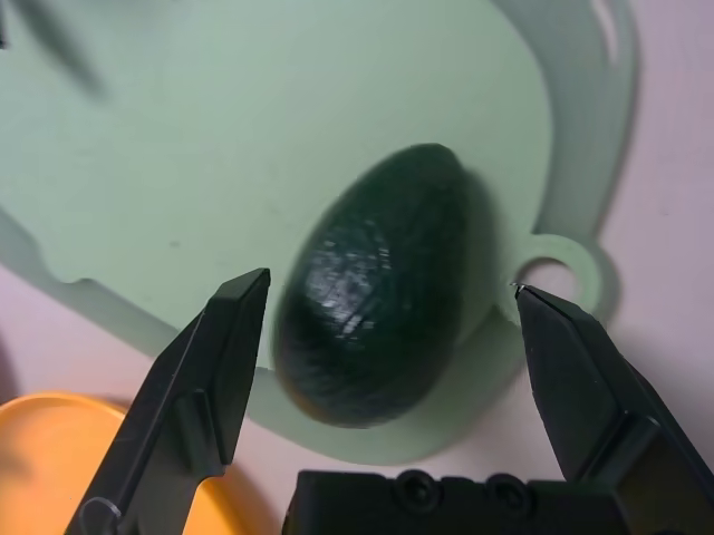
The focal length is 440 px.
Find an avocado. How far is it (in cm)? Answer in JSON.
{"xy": [375, 301], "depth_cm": 10.8}
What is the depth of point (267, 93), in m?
0.178
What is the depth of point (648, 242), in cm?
13.5
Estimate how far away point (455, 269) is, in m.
0.118
